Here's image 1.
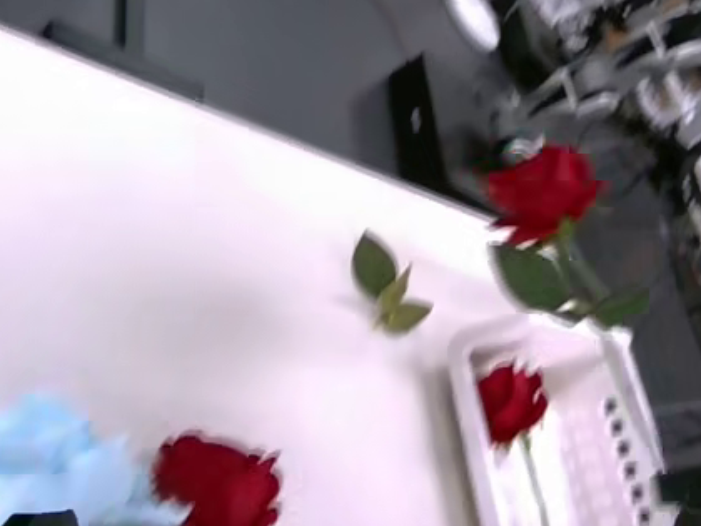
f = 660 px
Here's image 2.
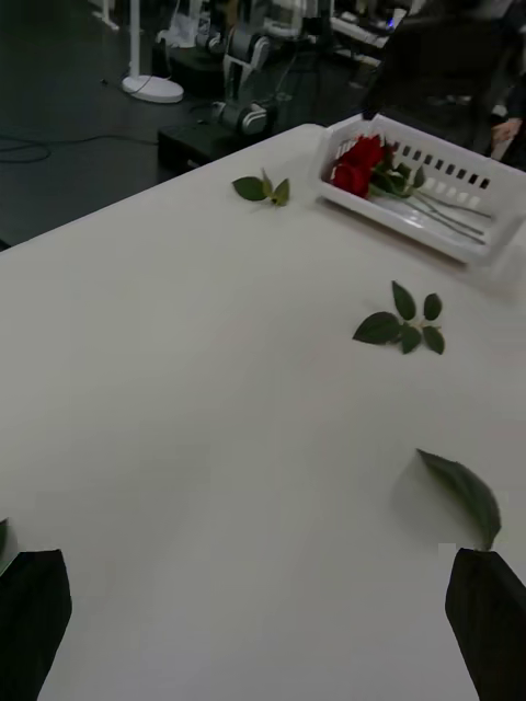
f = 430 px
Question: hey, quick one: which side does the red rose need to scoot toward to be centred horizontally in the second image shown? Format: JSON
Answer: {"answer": "left"}

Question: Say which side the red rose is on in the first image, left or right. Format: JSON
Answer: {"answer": "left"}

